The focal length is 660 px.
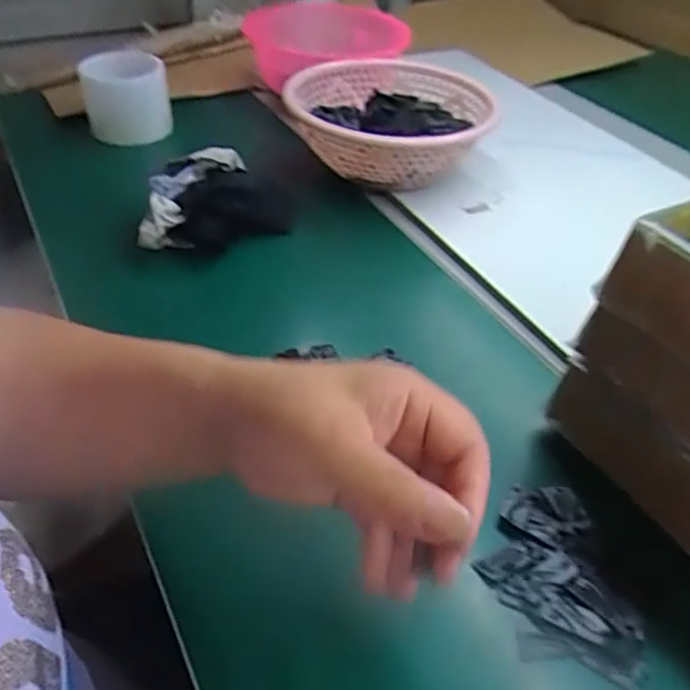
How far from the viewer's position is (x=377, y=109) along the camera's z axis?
0.68m

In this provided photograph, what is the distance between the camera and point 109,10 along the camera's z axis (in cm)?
99.9

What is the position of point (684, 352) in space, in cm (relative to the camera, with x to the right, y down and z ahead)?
(16.3, 0.3, 31.5)

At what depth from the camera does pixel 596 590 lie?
34.4 cm

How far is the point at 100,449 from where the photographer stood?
323 mm

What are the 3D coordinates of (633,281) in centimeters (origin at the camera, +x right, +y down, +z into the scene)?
(14.5, -3.2, 32.9)

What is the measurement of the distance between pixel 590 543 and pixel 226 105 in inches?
23.55

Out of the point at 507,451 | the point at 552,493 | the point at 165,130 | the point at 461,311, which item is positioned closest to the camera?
the point at 552,493

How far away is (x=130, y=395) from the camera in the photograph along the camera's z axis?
1.026 feet

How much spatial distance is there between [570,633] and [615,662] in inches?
0.93

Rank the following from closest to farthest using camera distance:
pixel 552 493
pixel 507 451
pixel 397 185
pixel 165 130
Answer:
pixel 552 493, pixel 507 451, pixel 397 185, pixel 165 130

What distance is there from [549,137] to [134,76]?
43.4 cm

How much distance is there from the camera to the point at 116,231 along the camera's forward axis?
2.525ft

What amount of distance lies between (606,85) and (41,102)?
2.279 ft

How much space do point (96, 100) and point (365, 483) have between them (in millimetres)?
588

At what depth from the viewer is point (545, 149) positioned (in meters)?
0.70

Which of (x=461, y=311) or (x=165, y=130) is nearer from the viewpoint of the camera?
(x=461, y=311)

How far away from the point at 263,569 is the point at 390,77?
0.53m

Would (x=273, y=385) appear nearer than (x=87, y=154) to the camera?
Yes

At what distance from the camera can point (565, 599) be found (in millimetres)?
341

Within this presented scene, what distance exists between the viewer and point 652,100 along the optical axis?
875 millimetres

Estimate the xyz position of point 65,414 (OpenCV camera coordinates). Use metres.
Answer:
(-0.138, 0.034, 0.325)

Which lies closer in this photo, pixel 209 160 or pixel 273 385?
pixel 273 385
